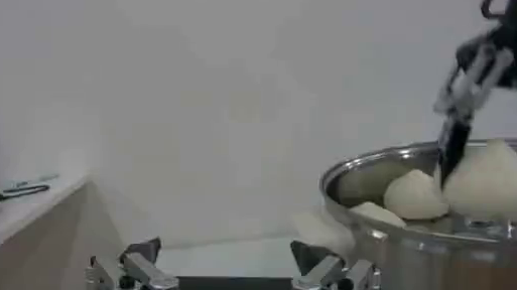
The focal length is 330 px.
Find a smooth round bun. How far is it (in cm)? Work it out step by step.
Pixel: (412, 198)
Opposite edges: (401, 176), (423, 219)
Apparent size = sqrt((423 - 401)**2 + (219 - 176)**2) = 48 px
Actual size ~ 5.9 cm
Distance from the camera = focal length * actual size / apparent size = 330 * 5.9 / 48 = 40.6 cm
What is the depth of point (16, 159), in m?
0.808
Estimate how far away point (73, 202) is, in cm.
81.9
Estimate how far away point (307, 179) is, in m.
0.728
